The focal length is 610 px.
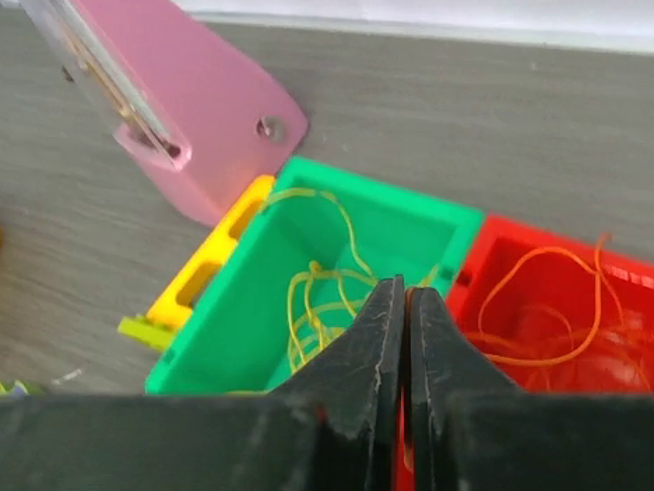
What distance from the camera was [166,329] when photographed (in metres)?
0.40

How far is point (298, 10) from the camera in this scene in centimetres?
55.5

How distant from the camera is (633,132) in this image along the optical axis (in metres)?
0.35

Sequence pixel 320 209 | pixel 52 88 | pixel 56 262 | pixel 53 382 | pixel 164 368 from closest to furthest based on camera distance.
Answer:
pixel 164 368 → pixel 320 209 → pixel 53 382 → pixel 56 262 → pixel 52 88

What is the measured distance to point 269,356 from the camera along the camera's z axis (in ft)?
1.14

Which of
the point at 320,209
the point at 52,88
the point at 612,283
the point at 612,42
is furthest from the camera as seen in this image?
the point at 52,88

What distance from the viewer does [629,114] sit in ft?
1.17

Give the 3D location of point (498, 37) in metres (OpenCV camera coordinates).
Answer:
(0.128, -0.156, 0.433)

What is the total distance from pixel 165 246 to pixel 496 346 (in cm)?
26.7

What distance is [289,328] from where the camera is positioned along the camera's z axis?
1.163ft

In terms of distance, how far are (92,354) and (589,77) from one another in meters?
0.39

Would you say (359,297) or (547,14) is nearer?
(359,297)

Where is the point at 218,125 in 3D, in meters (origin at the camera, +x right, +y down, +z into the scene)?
(-0.069, -0.079, 0.408)

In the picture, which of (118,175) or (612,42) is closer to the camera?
(612,42)

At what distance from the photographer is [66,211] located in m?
0.53

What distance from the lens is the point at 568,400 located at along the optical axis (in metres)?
0.03

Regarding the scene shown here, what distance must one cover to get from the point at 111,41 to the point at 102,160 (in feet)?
0.70

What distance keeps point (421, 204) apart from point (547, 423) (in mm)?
267

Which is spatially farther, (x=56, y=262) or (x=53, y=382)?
(x=56, y=262)

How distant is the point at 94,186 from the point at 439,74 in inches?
11.83

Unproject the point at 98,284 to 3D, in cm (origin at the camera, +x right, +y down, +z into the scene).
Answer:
(-16.6, 2.8, 47.6)

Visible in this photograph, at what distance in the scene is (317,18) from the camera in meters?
0.53

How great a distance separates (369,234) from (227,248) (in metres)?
0.12
